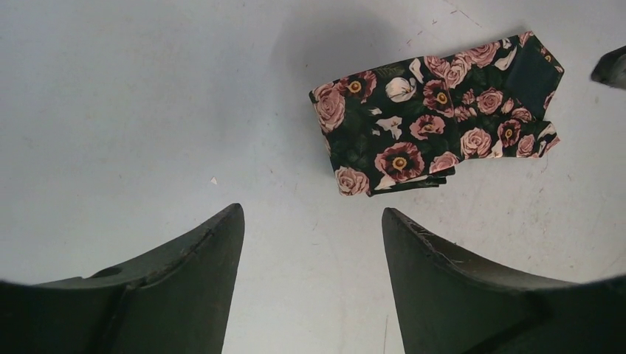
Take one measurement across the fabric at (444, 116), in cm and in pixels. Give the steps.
True span ≈ 5.9 cm
Edge pixels: (429, 56), (456, 164)
Span in pixels = √((456 − 429)² + (164 − 56)²) = 111 px
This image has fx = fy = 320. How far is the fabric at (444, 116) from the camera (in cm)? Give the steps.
Depth = focal length × true span ÷ span in pixels = 320 × 5.9 ÷ 111 = 17.0 cm
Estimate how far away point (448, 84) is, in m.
0.23
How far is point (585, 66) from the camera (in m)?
0.29
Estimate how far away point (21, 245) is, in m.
0.17
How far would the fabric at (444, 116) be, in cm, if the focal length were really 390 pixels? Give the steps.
Depth = focal length × true span ÷ span in pixels = 390 × 5.9 ÷ 111 = 20.7 cm
